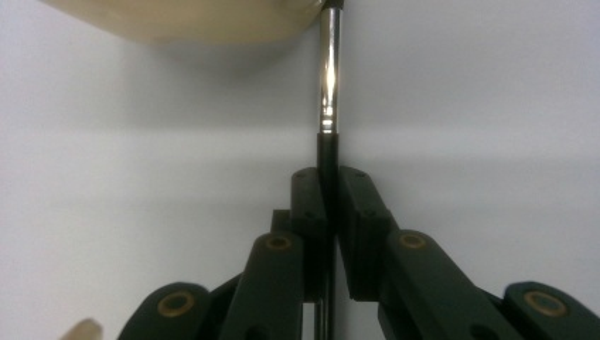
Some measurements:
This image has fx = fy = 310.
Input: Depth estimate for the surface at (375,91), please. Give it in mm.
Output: ~111 millimeters
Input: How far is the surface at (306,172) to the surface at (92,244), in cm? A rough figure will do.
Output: ~11 centimeters
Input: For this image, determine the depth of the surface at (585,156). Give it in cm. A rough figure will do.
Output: ~10 centimeters
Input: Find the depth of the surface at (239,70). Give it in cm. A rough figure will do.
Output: ~12 centimeters
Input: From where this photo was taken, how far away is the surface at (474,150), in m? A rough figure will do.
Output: ~0.11 meters
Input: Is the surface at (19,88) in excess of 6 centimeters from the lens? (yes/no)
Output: yes
